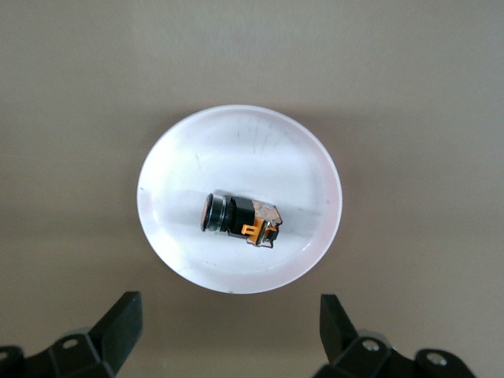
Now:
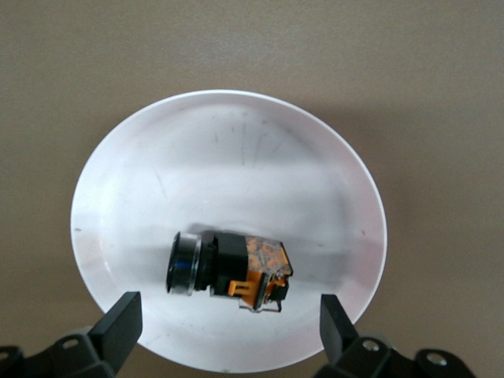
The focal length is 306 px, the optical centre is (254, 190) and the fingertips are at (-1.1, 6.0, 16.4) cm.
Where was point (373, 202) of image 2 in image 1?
[335, 183]
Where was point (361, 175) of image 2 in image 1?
[328, 165]
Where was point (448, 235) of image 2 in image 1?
[381, 207]
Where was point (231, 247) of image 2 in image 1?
[244, 205]
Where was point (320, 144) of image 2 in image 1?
[304, 144]
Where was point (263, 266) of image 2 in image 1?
[264, 217]
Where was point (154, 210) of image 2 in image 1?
[191, 180]
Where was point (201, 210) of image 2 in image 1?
[223, 181]
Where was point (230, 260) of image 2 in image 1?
[244, 212]
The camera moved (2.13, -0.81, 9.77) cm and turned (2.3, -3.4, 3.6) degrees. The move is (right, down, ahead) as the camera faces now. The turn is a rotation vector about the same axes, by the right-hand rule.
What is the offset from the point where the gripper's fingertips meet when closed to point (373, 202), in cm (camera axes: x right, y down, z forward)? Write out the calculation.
Match in image 1: (335, 183)
Lens distortion: small
With the camera's turn undone = (335, 183) rotated by (-2.3, 3.4, -3.6) degrees = (354, 190)
Parallax in x = 354 - 373 = -19 px
Pixels from centre = 354 - 254 = 100 px
Depth = (focal length * move right - pixels from centre * move ahead) / parallax = (306 * 2.13 - 100 * 9.77) / (-19) = (651.78 - 977) / (-19) = -325.22 / (-19) = 17.1 cm
Right of the camera = (x - centre x) * depth / focal length = (373 - 254) * 17.1 / 306 = 6.7 cm
Down from the camera = (y - centre y) * depth / focal length = (202 - 190) * 17.1 / 306 = 0.7 cm
From the fingertips = (right, down, depth) - fingertips = (6.7, 0.7, 17.1) - (-1.1, 6.0, 16.4) = (7.8, -5.3, 0.7) cm
Between the fingers? no
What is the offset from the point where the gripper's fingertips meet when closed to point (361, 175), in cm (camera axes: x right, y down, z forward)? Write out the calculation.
Match in image 1: (328, 165)
Lens distortion: small
With the camera's turn undone = (328, 165) rotated by (-2.3, 3.4, -3.6) degrees = (346, 172)
Parallax in x = 346 - 361 = -15 px
Pixels from centre = 346 - 254 = 92 px
Depth = (focal length * move right - pixels from centre * move ahead) / parallax = (306 * 2.13 - 92 * 9.77) / (-15) = (651.78 - 898.84) / (-15) = -247.06 / (-15) = 16.5 cm
Right of the camera = (x - centre x) * depth / focal length = (361 - 254) * 16.5 / 306 = 5.8 cm
Down from the camera = (y - centre y) * depth / focal length = (175 - 190) * 16.5 / 306 = -0.8 cm
From the fingertips = (right, down, depth) - fingertips = (5.8, -0.8, 16.5) - (-1.1, 6.0, 16.4) = (6.9, -6.8, 0.1) cm
Between the fingers? no
